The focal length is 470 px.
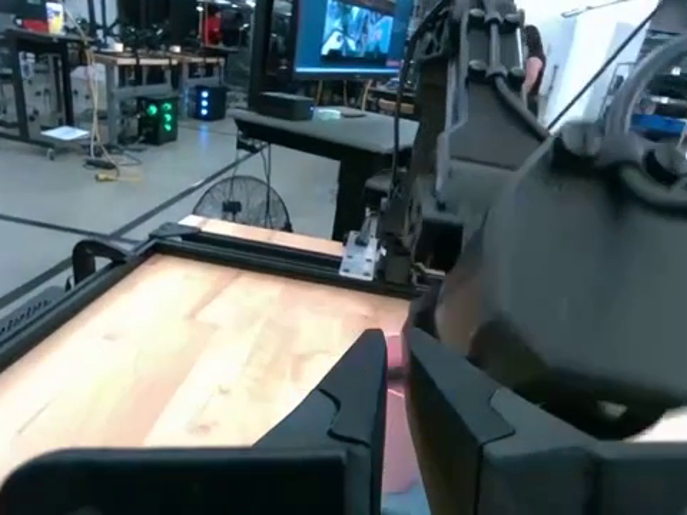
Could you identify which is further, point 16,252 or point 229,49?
point 229,49

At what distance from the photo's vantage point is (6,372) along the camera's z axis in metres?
0.418

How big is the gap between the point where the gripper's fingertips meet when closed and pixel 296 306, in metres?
0.525

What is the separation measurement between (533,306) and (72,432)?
1.293 feet

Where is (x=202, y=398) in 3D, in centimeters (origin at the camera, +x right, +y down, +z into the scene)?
(-13.4, 13.4, 43.8)

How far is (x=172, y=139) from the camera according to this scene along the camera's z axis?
4.736 m

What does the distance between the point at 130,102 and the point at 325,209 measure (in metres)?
2.438

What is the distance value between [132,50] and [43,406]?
14.931 ft

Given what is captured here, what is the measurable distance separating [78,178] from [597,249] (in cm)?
378.9

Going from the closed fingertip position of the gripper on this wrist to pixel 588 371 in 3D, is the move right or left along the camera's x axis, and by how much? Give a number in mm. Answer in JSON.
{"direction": "right", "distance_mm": 50}

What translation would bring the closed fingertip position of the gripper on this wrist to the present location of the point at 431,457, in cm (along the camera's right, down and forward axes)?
(0.5, 1.6, -2.7)

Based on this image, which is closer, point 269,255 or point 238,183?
point 269,255

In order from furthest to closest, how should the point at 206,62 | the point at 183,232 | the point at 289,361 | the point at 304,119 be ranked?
the point at 206,62, the point at 304,119, the point at 183,232, the point at 289,361

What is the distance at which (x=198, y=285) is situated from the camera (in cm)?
62.7

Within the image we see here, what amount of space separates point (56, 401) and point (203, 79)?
4.965 meters

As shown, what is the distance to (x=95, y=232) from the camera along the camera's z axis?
2.605m

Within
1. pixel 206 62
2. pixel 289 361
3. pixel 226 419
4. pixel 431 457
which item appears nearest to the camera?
pixel 431 457

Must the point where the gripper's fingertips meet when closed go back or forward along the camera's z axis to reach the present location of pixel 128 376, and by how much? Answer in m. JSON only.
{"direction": "forward", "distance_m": 0.335}

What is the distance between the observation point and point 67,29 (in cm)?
362.7

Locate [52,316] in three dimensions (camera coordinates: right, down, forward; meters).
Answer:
(-0.305, 0.062, 0.482)

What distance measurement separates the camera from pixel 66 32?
11.874 feet

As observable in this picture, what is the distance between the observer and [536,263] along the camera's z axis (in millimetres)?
121

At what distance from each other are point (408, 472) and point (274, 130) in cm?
95.2

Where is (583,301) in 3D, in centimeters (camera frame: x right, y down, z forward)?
(6.2, 1.1, 12.0)

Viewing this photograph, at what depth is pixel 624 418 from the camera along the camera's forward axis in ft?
0.403

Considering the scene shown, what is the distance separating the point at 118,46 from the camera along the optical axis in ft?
13.324

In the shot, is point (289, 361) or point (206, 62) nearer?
point (289, 361)
